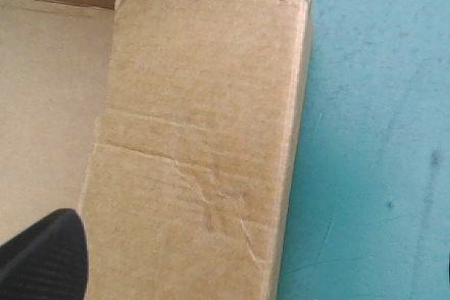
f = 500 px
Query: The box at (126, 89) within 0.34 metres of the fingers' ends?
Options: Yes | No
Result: Yes
